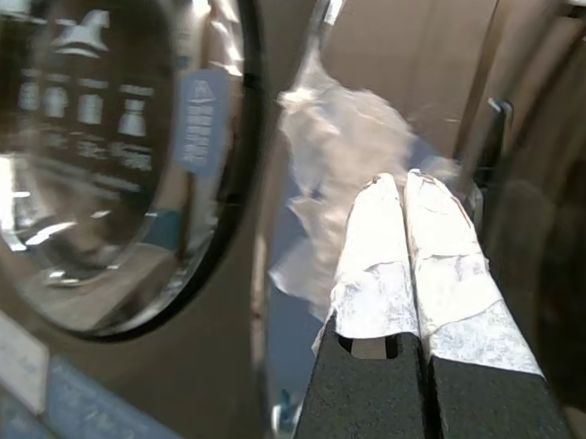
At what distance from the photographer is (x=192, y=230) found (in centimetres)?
53.3

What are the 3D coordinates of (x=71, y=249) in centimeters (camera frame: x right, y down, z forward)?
(-25.9, 3.5, 67.7)

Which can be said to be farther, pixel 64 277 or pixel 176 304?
pixel 64 277

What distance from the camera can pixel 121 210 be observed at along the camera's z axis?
1.995 feet

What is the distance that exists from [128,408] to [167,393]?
6.7 centimetres

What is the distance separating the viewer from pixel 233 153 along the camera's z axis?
494 mm

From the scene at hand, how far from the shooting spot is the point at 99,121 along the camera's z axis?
61.9 cm

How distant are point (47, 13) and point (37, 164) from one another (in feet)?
0.599

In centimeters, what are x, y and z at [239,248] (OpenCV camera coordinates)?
(-4.8, 2.6, 51.5)

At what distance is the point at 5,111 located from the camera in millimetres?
759

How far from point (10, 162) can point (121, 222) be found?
25.4 cm

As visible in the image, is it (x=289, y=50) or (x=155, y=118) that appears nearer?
(x=289, y=50)

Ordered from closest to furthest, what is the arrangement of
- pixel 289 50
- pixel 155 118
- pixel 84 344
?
pixel 289 50 → pixel 155 118 → pixel 84 344

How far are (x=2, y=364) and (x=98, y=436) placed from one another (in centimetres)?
23.4

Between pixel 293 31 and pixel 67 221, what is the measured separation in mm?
379

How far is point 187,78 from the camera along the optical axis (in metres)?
0.500

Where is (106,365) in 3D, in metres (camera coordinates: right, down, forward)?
(-0.205, 0.162, 0.633)

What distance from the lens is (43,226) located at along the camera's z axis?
714 millimetres

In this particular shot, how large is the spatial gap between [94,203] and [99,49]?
0.170 meters

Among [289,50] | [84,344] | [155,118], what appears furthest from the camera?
[84,344]

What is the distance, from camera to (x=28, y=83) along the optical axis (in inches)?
28.13

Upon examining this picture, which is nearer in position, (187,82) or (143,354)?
(187,82)

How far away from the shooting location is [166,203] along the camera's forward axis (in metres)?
0.548
